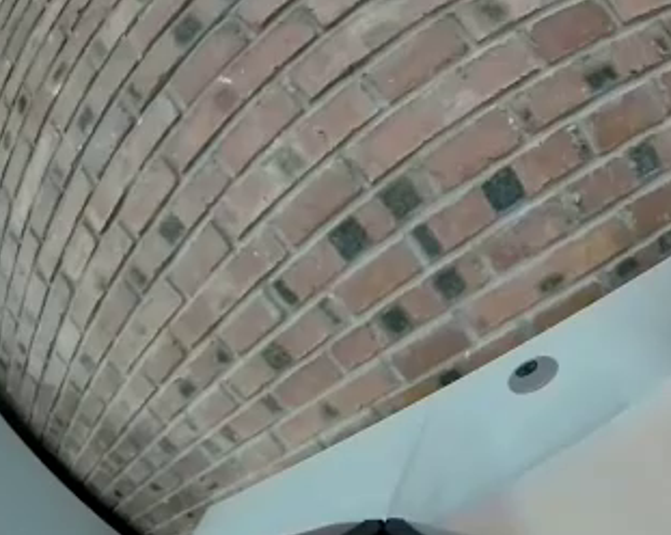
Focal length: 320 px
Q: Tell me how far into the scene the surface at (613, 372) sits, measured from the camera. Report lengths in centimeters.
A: Its depth is about 22.1 centimeters.
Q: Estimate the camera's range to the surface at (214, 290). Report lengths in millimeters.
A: I'd say 468 millimeters.
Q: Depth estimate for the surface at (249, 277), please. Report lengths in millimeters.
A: Estimated at 451 millimeters.
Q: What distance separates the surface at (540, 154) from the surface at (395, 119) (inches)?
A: Around 6.5 inches.
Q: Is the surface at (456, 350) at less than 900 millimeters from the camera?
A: Yes.
